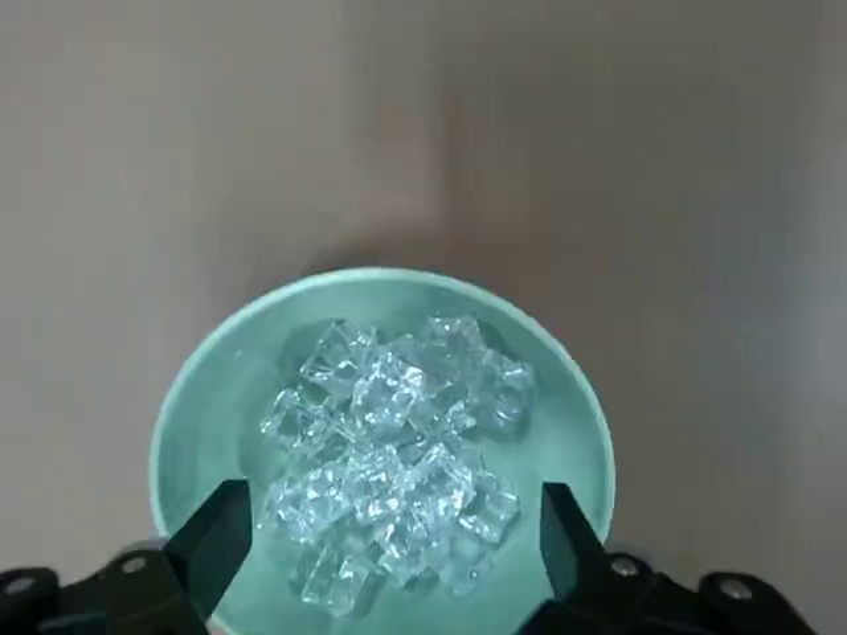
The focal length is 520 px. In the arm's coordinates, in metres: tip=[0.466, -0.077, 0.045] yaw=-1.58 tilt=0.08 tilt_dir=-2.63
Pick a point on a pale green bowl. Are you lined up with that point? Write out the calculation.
Pale green bowl: pixel (199, 398)
Spot straight below the gripper: (400, 455)
Error right in the picture ≈ -0.058 m
Error up in the picture ≈ 0.030 m
Picture right, in the arm's axes = (cos(yaw), sin(yaw)) = (cos(-1.58), sin(-1.58)) = (-0.009, -1.000)
Picture up, in the arm's axes = (-sin(yaw), cos(yaw)) = (1.000, -0.009)
Move = error right · picture right + error up · picture up = -0.058 · (-0.009, -1.000) + 0.030 · (1.000, -0.009) = (0.031, 0.058) m
New position = tip + move = (0.466, -0.077) + (0.031, 0.058) = (0.497, -0.019) m
Distance to move = √(0.031² + 0.058²) = 0.066 m
Lined up (within 0.02 m)? 0.066 ≥ 0.02, so no
